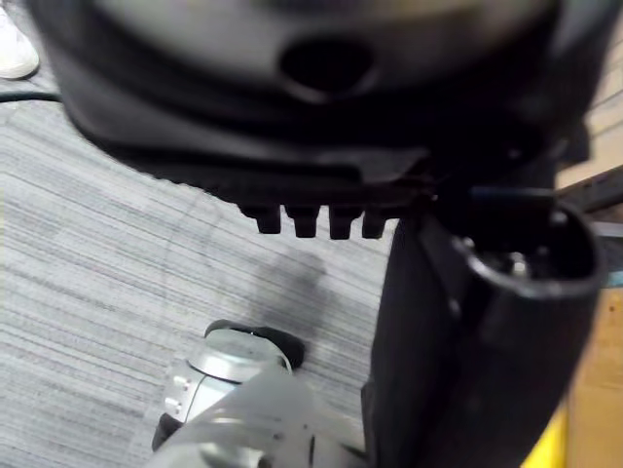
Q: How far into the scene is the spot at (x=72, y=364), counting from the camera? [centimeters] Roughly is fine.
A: 52 centimeters
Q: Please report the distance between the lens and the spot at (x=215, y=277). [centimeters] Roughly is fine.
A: 58 centimeters
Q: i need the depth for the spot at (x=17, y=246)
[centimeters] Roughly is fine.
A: 52 centimeters
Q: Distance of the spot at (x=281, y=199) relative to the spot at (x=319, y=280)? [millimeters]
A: 550 millimeters
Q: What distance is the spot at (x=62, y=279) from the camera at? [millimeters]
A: 532 millimeters
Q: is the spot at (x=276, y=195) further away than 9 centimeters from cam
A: nope
